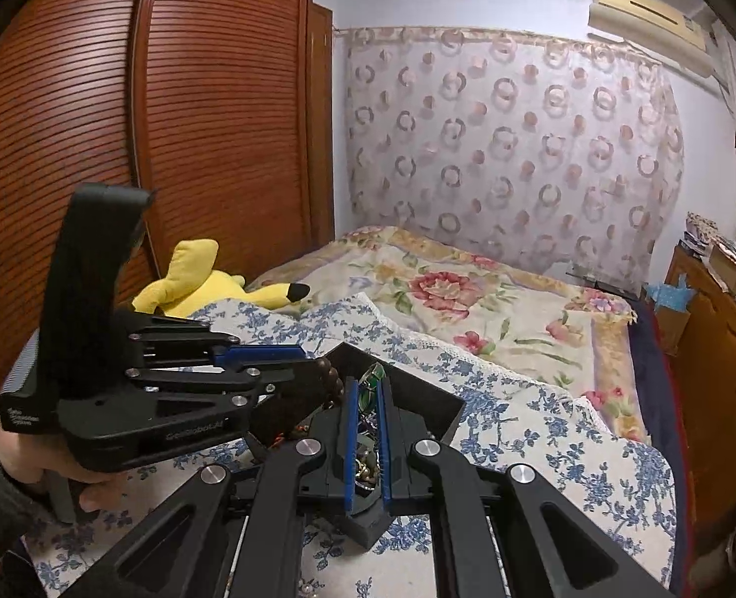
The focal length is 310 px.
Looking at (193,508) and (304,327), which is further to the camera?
(304,327)

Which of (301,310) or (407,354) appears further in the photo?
(301,310)

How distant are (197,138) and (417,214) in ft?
5.28

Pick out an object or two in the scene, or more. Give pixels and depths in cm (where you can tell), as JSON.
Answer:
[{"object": "box", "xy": [418, 400], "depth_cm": 24.9}, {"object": "brown beads", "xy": [331, 377]}, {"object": "wooden wardrobe", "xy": [145, 126], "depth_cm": 57.2}, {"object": "plush toy", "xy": [205, 288], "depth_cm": 63.9}, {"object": "green pendant", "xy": [372, 375]}]

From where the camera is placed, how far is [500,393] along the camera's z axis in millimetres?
618

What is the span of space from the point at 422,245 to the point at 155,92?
47.82 inches

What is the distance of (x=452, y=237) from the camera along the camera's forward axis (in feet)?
6.68

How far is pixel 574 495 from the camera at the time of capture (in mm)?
181

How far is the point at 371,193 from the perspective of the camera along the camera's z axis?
7.210 ft

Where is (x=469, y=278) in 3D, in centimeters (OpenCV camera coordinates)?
(39.5, -8.0, 114.6)

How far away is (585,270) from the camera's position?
1630 mm

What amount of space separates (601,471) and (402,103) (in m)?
2.16

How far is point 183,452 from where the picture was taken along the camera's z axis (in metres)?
0.09

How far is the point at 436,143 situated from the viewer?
178.7 cm

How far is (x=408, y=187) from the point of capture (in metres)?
2.03

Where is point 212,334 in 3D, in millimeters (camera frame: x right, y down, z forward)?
(-98, 21, 174)

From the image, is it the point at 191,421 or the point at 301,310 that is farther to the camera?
the point at 301,310

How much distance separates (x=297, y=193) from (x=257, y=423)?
1173 millimetres
